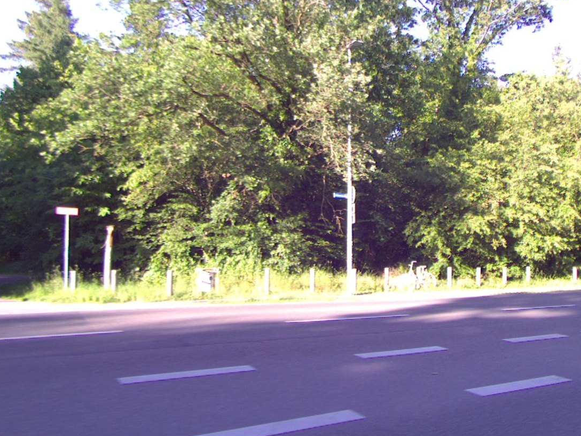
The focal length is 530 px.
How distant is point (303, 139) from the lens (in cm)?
2342

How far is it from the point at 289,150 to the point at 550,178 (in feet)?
43.6

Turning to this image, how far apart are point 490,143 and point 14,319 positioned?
848 inches

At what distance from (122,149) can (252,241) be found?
5.91 metres

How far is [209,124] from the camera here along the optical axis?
19822 millimetres

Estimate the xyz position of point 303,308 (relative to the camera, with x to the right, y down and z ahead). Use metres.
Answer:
(0.28, 1.89, 11.42)

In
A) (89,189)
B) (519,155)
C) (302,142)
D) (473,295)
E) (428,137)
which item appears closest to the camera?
(473,295)

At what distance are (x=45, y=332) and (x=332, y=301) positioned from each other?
22.0 ft

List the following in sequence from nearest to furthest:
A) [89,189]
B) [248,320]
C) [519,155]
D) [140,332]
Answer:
1. [140,332]
2. [248,320]
3. [89,189]
4. [519,155]

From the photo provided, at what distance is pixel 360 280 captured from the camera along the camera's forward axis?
65.8ft

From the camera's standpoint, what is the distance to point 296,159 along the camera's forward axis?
2267cm

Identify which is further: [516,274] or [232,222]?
[516,274]

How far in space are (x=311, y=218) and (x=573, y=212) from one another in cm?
1340

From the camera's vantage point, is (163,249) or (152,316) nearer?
(152,316)

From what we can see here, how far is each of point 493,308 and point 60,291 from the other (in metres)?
12.7

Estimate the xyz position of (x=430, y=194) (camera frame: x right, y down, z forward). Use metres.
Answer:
(6.74, -1.08, 25.00)

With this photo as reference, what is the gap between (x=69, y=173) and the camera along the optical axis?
2106 cm

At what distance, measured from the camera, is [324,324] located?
9172 mm

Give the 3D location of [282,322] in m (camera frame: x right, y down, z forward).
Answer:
(-0.14, 1.80, 9.31)

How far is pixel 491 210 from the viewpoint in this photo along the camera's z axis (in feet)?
75.4

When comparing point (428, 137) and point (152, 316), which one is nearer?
point (152, 316)

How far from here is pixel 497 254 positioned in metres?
24.5

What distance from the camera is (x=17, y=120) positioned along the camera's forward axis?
40.9 meters
